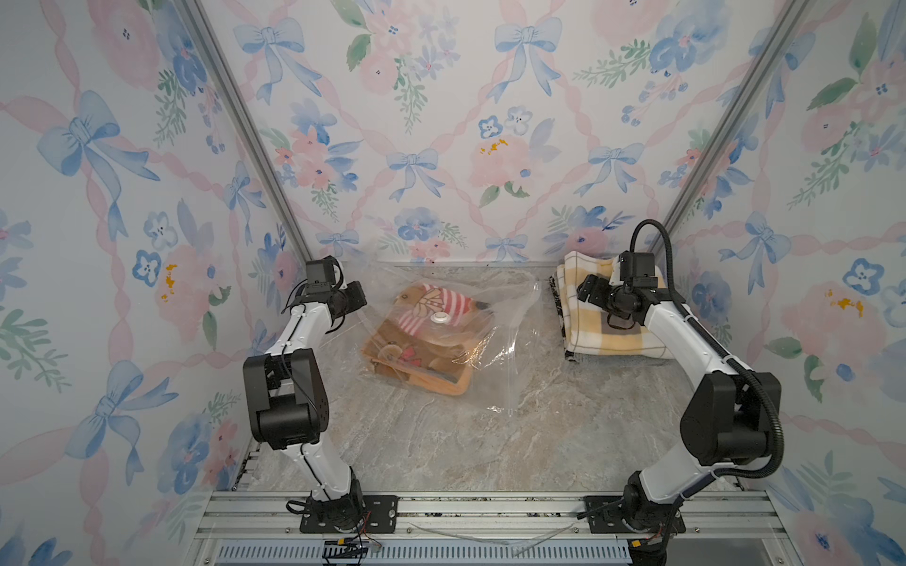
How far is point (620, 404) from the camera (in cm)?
92.2
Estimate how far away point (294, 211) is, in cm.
109.6
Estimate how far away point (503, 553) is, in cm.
71.5
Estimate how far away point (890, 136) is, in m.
0.559
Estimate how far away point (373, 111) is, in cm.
88.7
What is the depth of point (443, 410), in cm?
90.7
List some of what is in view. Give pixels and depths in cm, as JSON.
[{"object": "clear plastic vacuum bag", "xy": [463, 336], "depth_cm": 84.9}, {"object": "aluminium base rail", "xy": [433, 528], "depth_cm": 74.7}, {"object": "white round bag valve", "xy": [436, 317], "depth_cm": 92.5}]
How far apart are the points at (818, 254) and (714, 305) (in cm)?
30.5
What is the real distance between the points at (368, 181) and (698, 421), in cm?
95.8
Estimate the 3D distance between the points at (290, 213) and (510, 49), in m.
0.760
